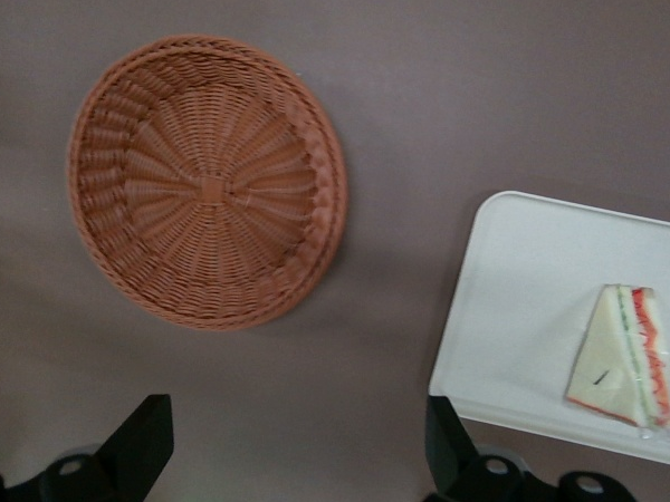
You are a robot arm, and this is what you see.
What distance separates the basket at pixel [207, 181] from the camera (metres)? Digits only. 0.472
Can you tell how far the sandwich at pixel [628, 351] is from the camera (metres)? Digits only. 0.450
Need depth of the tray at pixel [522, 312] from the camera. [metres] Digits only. 0.478
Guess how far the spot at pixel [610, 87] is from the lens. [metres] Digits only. 0.427
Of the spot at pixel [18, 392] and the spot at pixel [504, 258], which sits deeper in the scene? spot at pixel [18, 392]
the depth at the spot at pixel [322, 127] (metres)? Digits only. 0.406
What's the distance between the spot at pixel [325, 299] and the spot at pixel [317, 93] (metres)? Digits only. 0.226
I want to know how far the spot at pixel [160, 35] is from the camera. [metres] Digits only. 0.464
